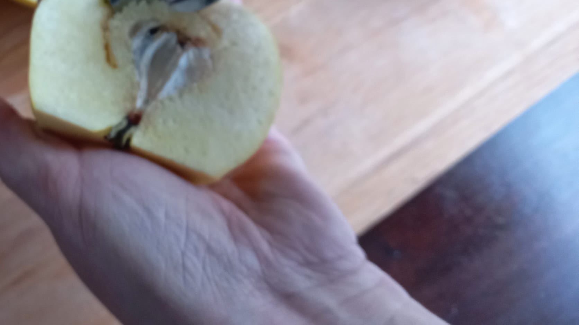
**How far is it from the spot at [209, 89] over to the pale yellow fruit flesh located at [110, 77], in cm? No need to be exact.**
Looks like 3 cm.

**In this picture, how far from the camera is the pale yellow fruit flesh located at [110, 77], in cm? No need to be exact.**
I'd say 30 cm.

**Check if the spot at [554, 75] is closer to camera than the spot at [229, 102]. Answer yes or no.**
no

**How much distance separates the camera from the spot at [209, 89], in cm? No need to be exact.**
Depth: 31 cm.

